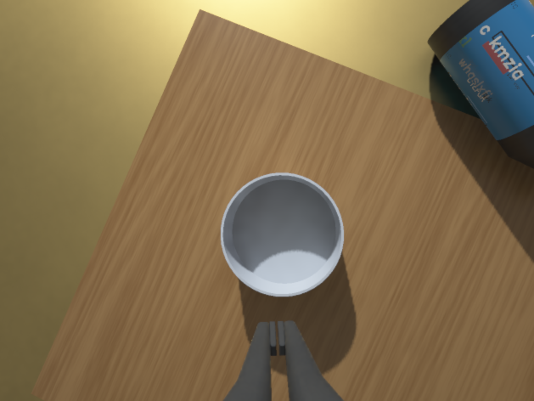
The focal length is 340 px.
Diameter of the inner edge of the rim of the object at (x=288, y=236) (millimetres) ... 74
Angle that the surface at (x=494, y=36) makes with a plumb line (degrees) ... 63
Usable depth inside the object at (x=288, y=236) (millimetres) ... 30
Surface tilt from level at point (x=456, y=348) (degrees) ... 0
